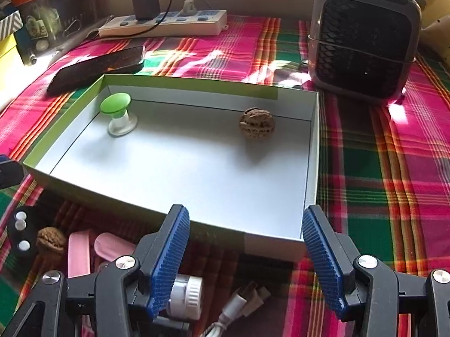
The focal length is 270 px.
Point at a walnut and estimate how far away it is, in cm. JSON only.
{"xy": [257, 122], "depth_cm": 22.4}
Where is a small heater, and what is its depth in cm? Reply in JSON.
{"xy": [364, 39], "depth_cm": 23.1}
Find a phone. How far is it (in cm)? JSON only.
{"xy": [97, 68], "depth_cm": 33.9}
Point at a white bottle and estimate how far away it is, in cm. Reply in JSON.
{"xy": [185, 296], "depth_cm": 12.4}
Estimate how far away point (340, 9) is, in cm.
22.6
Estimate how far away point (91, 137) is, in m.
0.249
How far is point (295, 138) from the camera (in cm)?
24.1
